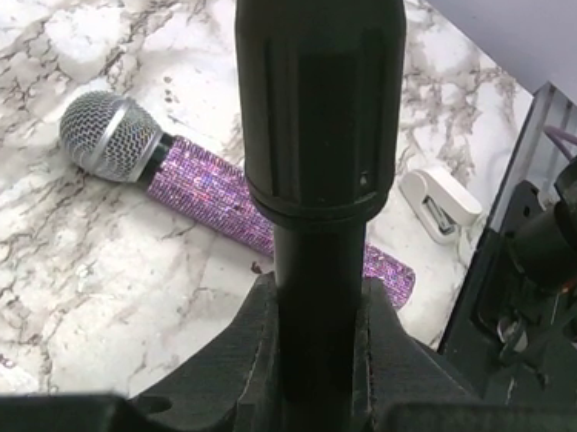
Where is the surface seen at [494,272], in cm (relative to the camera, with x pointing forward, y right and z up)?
(48.6, 17.1, -4.7)

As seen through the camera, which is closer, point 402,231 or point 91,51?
point 91,51

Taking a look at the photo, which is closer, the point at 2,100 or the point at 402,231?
the point at 2,100

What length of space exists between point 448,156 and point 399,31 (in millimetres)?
498

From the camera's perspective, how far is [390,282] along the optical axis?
399mm

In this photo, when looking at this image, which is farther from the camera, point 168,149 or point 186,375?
point 168,149

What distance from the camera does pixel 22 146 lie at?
36.6cm

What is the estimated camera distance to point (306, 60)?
78mm

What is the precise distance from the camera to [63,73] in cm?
40.7

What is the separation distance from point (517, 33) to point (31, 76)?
1.774 ft

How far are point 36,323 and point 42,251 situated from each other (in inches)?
1.63

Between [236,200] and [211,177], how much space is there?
0.020 metres

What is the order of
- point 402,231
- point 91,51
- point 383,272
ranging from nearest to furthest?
point 383,272
point 91,51
point 402,231

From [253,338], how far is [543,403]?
417 mm

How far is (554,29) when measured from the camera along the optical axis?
2.199 ft

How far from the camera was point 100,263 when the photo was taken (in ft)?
1.151

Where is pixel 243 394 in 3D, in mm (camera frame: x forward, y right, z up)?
(79, -6, -23)

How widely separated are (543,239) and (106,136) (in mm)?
341

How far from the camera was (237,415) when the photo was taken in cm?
7.0

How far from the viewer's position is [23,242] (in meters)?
0.338

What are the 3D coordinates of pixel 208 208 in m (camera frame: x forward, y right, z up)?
(0.370, -0.047, 0.005)

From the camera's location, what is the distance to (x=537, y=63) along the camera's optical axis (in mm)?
702

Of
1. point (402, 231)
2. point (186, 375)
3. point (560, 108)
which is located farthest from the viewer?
point (560, 108)
